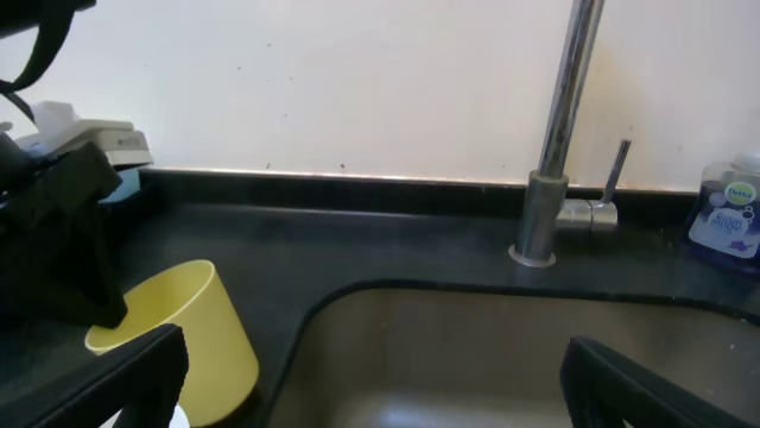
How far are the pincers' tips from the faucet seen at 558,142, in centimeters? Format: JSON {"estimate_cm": 33.1}
